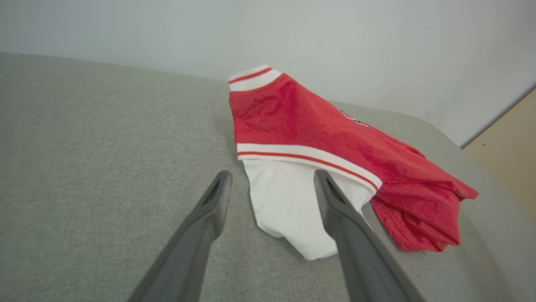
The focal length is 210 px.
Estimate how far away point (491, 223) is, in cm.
29.8
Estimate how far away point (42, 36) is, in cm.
38.8
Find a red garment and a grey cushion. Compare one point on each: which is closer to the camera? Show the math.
Red garment: at (283, 115), depth ≈ 21.0 cm
Grey cushion: at (118, 148), depth ≈ 18.7 cm
Compare the depths: 18.7 < 21.0
Closer to the camera: grey cushion
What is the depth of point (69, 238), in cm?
12.9
